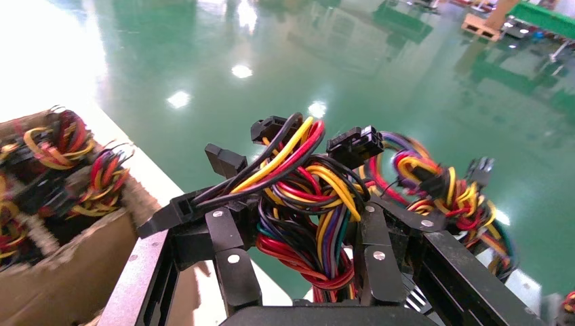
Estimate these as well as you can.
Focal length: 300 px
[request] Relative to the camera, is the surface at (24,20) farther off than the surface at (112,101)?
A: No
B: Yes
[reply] B
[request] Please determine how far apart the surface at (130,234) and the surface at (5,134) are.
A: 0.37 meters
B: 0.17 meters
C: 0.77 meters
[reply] B
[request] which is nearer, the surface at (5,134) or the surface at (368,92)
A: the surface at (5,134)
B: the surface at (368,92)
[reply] A
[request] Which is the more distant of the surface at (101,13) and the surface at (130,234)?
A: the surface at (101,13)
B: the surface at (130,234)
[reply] A
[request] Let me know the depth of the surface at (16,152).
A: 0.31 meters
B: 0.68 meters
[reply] A
